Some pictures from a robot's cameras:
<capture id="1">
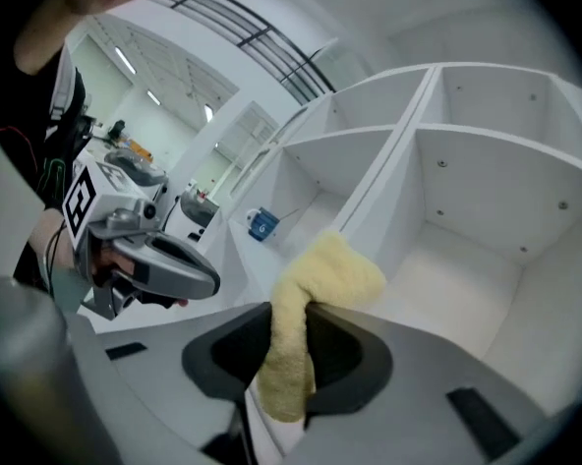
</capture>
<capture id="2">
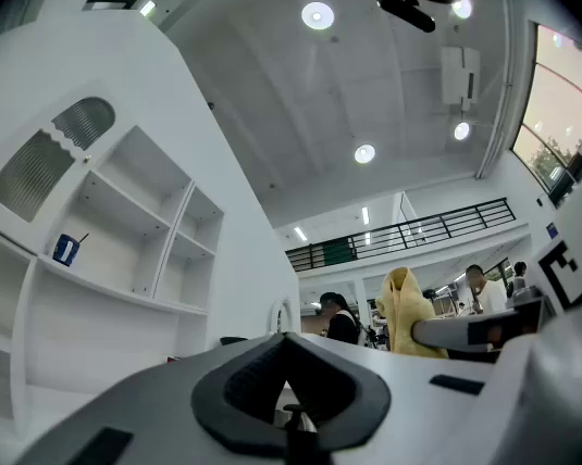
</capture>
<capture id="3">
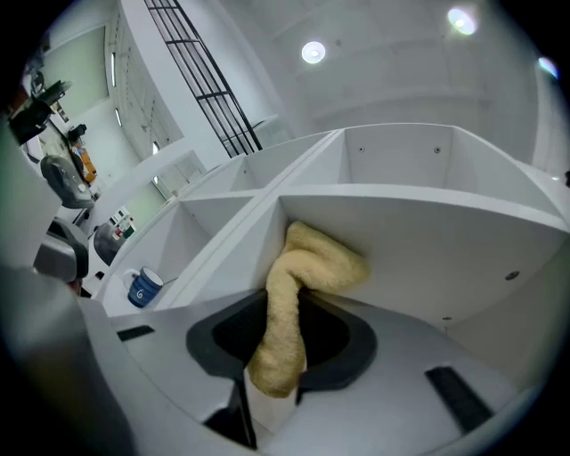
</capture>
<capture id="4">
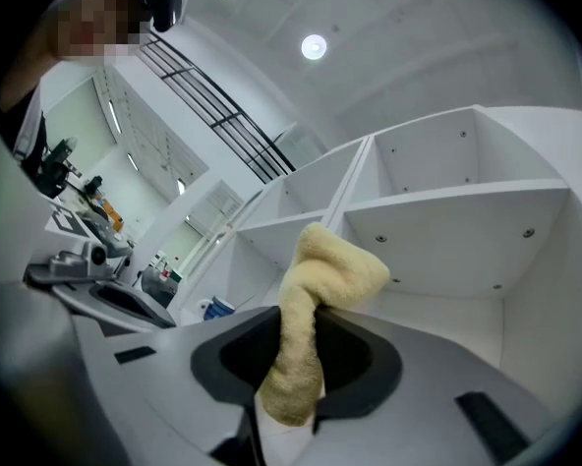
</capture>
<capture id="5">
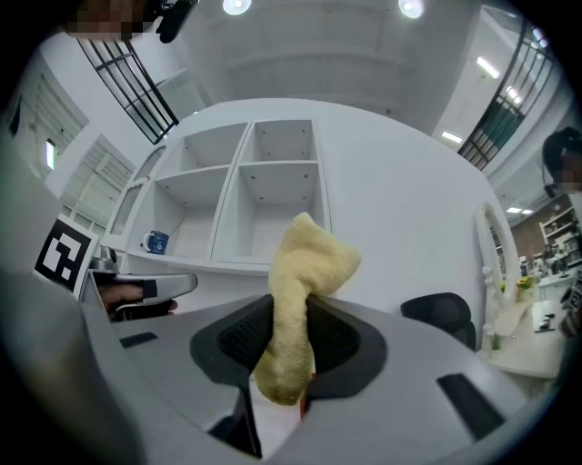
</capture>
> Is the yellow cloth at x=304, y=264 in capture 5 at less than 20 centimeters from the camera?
yes
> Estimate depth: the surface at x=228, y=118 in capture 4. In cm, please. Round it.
212 centimeters
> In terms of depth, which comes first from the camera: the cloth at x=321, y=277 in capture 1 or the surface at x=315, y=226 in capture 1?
the cloth at x=321, y=277 in capture 1
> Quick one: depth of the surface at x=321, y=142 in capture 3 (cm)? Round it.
23 centimeters
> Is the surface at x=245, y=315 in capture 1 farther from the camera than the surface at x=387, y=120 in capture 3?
no
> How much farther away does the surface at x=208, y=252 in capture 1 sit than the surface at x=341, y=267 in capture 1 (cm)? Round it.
38 centimeters
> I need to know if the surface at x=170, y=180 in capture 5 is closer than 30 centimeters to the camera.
no
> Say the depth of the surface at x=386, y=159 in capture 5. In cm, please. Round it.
71 centimeters
